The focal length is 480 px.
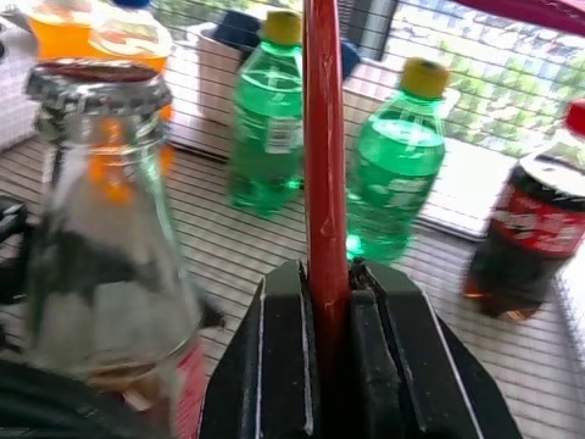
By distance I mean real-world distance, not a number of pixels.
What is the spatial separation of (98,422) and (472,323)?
1.023ft

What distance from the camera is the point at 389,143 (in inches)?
13.54

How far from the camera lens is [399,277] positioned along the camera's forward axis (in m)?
0.08

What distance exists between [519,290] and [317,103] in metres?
0.34

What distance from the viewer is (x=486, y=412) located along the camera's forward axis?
6.0 centimetres

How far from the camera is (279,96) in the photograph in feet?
1.21

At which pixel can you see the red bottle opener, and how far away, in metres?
(319, 122), 0.079 metres

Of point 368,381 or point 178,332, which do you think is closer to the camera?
point 368,381

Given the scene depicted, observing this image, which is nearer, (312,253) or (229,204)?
(312,253)

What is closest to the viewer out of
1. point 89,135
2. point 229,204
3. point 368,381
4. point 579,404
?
point 368,381

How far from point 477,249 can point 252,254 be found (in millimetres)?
178

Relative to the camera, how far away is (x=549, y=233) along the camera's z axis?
335 millimetres

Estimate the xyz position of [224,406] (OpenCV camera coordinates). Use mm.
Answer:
(-9, 24, 60)

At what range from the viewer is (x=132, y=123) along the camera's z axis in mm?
128

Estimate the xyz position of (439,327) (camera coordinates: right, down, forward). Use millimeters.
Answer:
(21, 15, 69)

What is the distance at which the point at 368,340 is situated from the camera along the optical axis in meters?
0.07

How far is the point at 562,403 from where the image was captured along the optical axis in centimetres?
30.5

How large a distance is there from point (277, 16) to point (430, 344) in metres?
0.34
